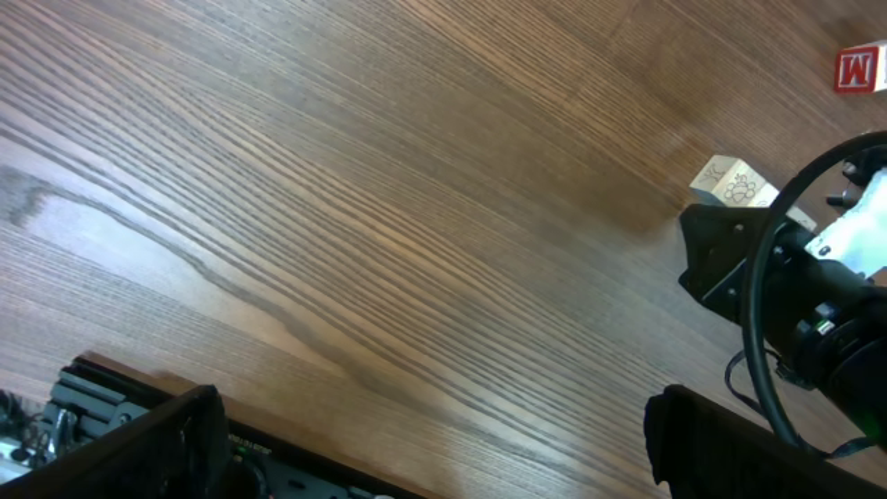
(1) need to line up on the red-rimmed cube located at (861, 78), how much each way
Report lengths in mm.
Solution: 295 right, 43 up
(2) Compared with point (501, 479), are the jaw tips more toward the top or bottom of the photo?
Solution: top
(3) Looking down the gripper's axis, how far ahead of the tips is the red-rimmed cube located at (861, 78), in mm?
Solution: 267
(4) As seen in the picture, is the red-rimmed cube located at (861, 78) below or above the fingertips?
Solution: above
